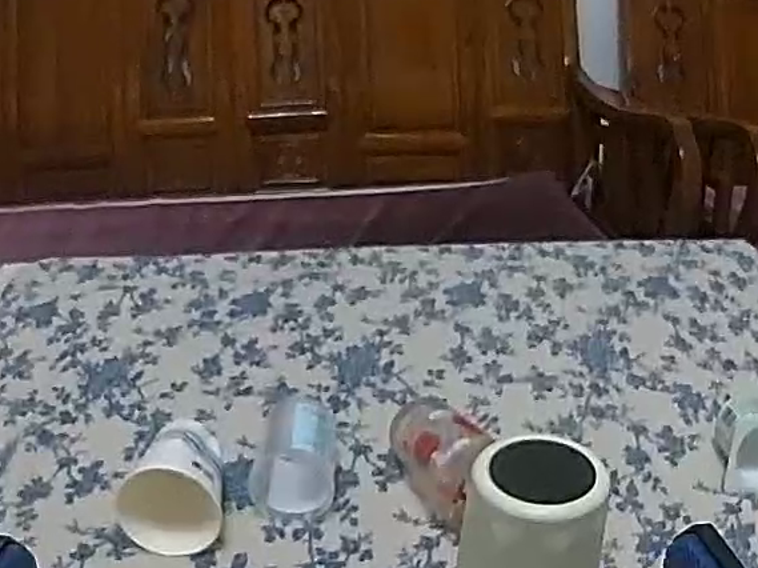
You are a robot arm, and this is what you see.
I need the width of the white paper cup near column 172, row 492. In m, please. Number only.
=> 0.067
Depth of the small white cup near column 757, row 439 from the viewer (m)? Number only.
=> 0.556
